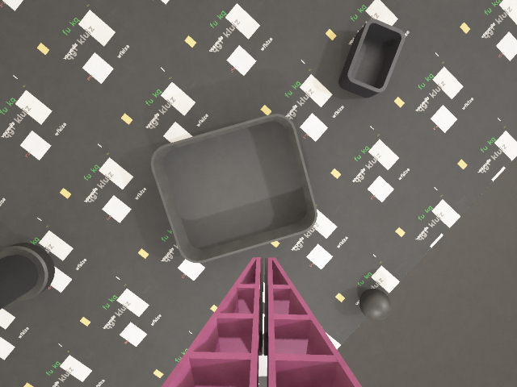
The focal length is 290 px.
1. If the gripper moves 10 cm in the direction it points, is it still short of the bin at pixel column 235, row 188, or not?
yes
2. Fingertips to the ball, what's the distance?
41.5 cm
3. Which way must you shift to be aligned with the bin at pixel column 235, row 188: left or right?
left
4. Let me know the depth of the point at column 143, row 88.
44.9 cm
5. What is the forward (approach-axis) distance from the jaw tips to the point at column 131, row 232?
28.1 cm
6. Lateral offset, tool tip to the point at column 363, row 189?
16.6 cm to the right
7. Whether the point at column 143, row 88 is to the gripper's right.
no
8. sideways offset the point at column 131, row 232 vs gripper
21.9 cm to the left
